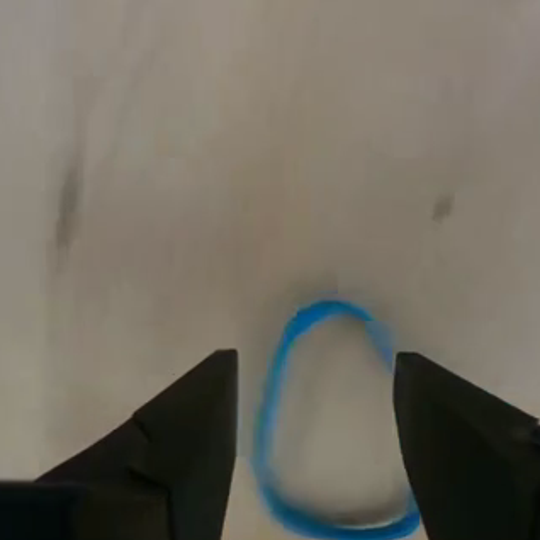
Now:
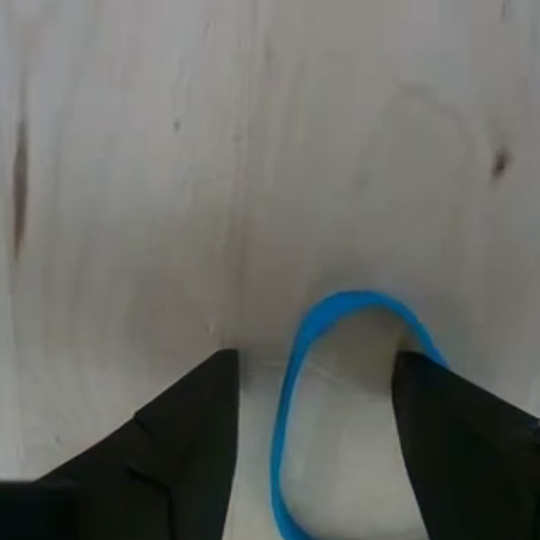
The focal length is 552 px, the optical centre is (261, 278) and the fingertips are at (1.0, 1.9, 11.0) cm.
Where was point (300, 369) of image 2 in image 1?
[283, 363]
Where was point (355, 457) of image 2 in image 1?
[325, 437]
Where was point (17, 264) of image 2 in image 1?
[59, 263]
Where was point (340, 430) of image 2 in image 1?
[315, 415]
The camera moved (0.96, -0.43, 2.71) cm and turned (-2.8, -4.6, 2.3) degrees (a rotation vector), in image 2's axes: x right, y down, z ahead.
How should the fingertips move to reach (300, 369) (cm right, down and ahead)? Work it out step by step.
In image 1: (283, 363)
Lens distortion: small
With the camera's turn undone = (283, 363) rotated by (2.8, 4.6, -2.3) degrees = (330, 334)
Disparity in y = 334 - 369 = -35 px
Pixels from centre = 334 - 278 = 56 px
Depth = (focal length × move down - pixels from centre × move ahead) / disparity = (552 × (-0.43) - 56 × 2.71) / (-35) = (-237.36 - 151.76) / (-35) = -389.12 / (-35) = 11.1 cm
Right of the camera = (x - centre x) × depth / focal length = (300 - 261) × 11.1 / 552 = 0.8 cm
Down from the camera = (y - centre y) × depth / focal length = (369 - 278) × 11.1 / 552 = 1.8 cm
Offset = (right, down, depth) - fingertips = (0.8, 1.8, 11.1) - (1.0, 1.9, 11.0) = (-0.2, -0.1, 0.1) cm
Between the fingers? yes
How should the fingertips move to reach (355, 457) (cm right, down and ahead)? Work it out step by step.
In image 1: (325, 437)
Lens distortion: small
With the camera's turn undone = (325, 437) rotated by (2.8, 4.6, -2.3) degrees = (375, 406)
Disparity in y = 406 - 457 = -51 px
Pixels from centre = 406 - 278 = 128 px
Depth = (focal length × move down - pixels from centre × move ahead) / disparity = (552 × (-0.43) - 128 × 2.71) / (-51) = (-237.36 - 346.88) / (-51) = -584.24 / (-51) = 11.5 cm
Right of the camera = (x - centre x) × depth / focal length = (355 - 261) × 11.5 / 552 = 2.0 cm
Down from the camera = (y - centre y) × depth / focal length = (457 - 278) × 11.5 / 552 = 3.7 cm
Offset = (right, down, depth) - fingertips = (2.0, 3.7, 11.5) - (1.0, 1.9, 11.0) = (1.0, 1.8, 0.5) cm
Between the fingers? no
